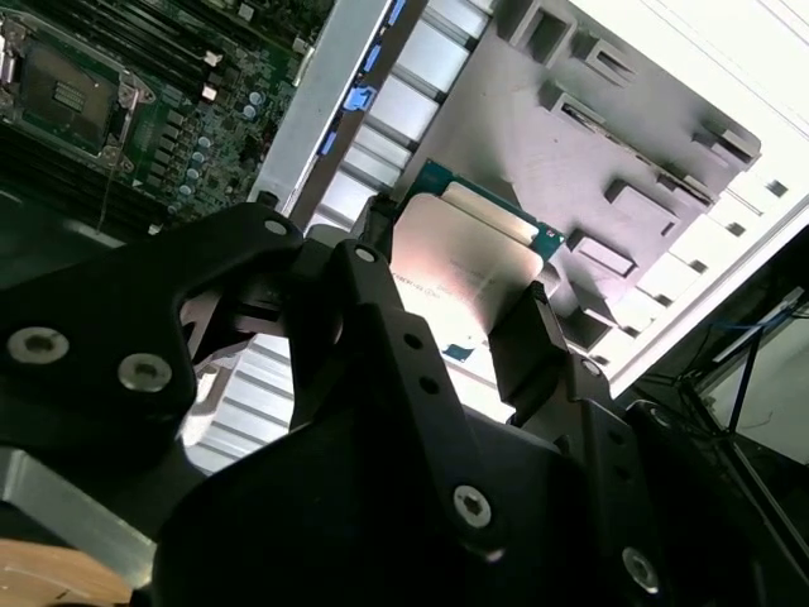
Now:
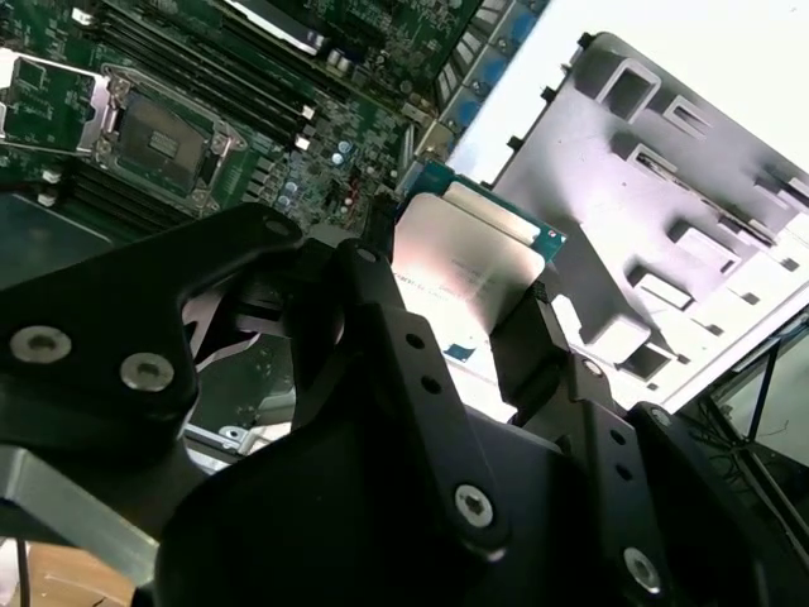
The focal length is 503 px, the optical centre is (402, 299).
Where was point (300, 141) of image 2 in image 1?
[206, 90]
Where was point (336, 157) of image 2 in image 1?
[248, 109]
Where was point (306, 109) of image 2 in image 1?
[209, 55]
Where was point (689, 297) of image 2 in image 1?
[631, 263]
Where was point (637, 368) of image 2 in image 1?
[580, 338]
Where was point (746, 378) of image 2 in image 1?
[728, 370]
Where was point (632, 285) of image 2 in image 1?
[571, 249]
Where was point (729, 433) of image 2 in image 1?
[711, 424]
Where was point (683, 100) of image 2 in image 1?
[606, 45]
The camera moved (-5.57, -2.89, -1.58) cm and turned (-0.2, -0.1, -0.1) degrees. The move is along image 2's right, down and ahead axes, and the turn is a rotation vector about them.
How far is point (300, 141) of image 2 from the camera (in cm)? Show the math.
In image 1: (206, 90)
Lens distortion: small
Corrected for the turn = (206, 90) rotated by (0.2, 0.1, 0.1) degrees = (207, 88)
Shift in x = 207 - 300 = -93 px
Pixels from centre = 207 - 402 = -195 px
Depth = (focal length * move right - pixels from centre * move ahead) / shift = (503 * (-5.57) - (-195) * (-1.58)) / (-93) = (-2801.71 - 308.1) / (-93) = -3109.81 / (-93) = 33.4 cm
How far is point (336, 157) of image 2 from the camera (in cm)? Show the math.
In image 1: (248, 109)
Lens distortion: small
Corrected for the turn = (248, 109) rotated by (0.2, 0.1, 0.1) degrees = (249, 107)
Shift in x = 249 - 336 = -87 px
Pixels from centre = 249 - 402 = -153 px
Depth = (focal length * move right - pixels from centre * move ahead) / shift = (503 * (-5.57) - (-153) * (-1.58)) / (-87) = (-2801.71 - 241.74) / (-87) = -3043.45 / (-87) = 35.0 cm
